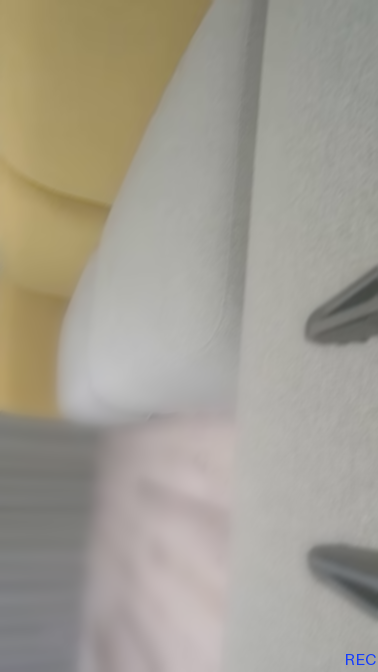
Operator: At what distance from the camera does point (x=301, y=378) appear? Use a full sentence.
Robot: The depth at point (x=301, y=378) is 0.33m.
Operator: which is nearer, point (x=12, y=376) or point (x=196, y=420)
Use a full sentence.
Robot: Point (x=12, y=376) and point (x=196, y=420) differ in depth, and the closer of them is point (x=196, y=420).
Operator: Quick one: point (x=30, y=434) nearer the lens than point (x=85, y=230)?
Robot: no
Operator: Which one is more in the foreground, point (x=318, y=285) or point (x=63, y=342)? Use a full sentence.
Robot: For point (x=318, y=285) versus point (x=63, y=342), closer to the camera is point (x=318, y=285).
